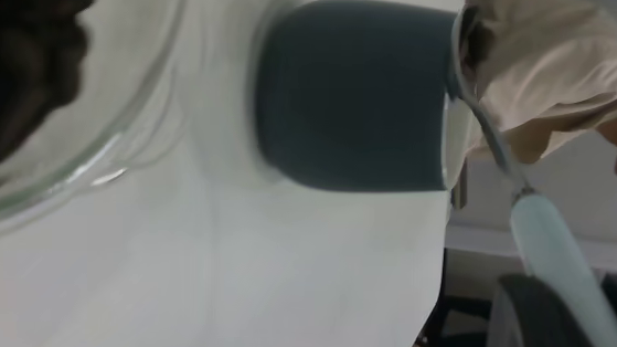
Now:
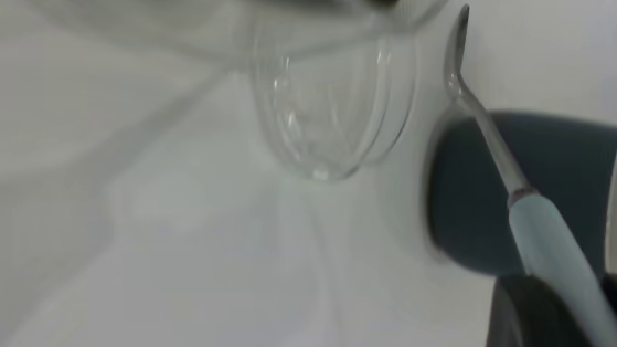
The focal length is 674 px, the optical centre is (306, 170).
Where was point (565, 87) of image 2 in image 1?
out of view
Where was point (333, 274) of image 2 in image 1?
[149, 258]
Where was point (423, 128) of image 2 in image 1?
[234, 49]
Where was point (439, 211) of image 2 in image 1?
[266, 142]
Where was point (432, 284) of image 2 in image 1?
[272, 205]
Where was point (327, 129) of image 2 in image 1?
[102, 109]
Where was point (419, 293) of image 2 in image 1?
[259, 220]
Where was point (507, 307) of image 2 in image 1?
on the gripper
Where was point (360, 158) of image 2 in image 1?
[157, 120]
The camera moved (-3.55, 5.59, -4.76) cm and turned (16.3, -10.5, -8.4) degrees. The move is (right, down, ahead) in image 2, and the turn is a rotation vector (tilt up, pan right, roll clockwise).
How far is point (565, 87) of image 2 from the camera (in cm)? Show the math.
In image 1: out of view, so can't triangulate
Depth ≈ 59.1 cm
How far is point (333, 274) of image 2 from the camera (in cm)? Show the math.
In image 1: (149, 258)
Lens distortion: small
With the camera's turn undone = (149, 258) rotated by (-16.3, 10.5, 8.4) degrees = (242, 444)
Disparity in y = 444 - 274 = 170 px
Pixels from centre = 444 - 170 = 274 px
Depth = (focal length × move down - pixels from centre × move ahead) / disparity = (674 × 5.59 - 274 × (-4.76)) / 170 = (3767.66 - (-1304.24)) / 170 = 5071.9 / 170 = 29.8 cm
